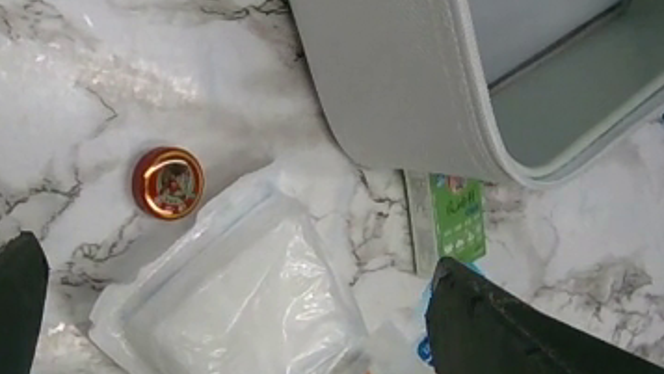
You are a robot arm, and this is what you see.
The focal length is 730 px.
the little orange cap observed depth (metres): 0.255
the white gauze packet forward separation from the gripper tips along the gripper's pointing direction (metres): 0.039
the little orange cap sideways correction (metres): left: 0.024
